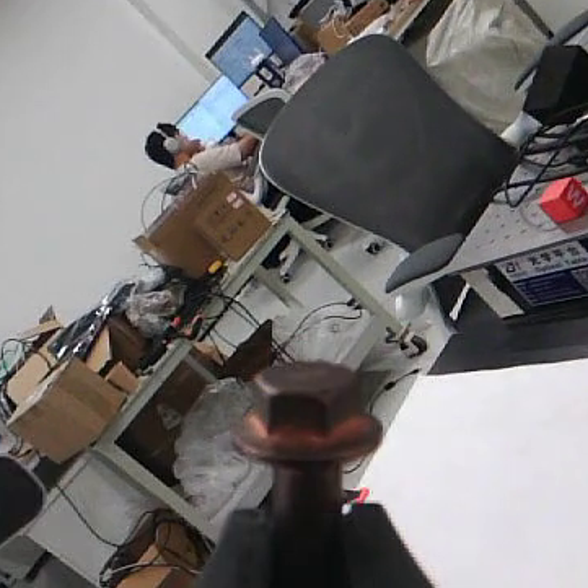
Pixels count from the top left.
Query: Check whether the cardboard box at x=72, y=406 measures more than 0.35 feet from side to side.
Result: yes
